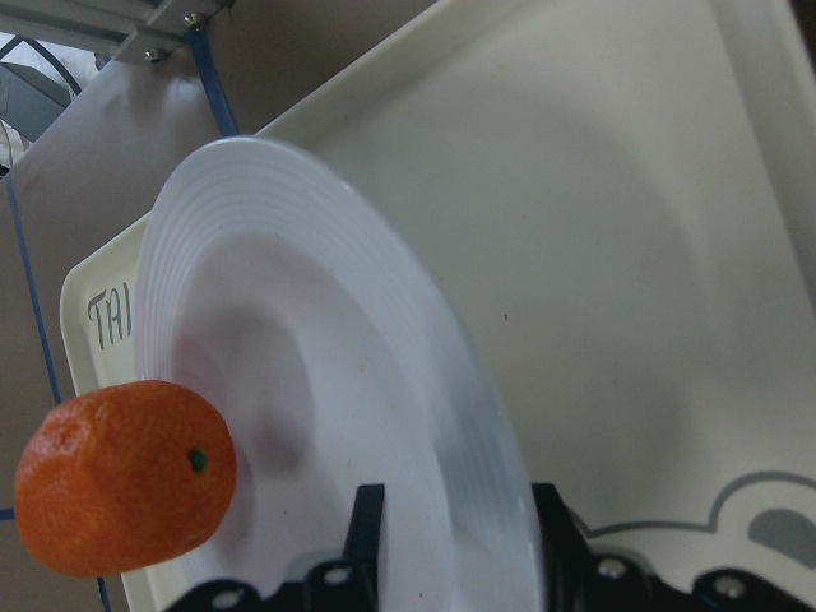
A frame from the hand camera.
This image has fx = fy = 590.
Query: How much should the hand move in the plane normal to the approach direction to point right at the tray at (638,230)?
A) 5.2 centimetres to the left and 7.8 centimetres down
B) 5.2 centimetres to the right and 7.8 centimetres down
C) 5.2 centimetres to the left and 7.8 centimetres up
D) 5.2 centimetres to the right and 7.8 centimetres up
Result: D)
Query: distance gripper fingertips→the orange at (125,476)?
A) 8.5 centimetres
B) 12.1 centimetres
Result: B)
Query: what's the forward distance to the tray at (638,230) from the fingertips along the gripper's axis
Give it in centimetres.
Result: 1.4 centimetres.
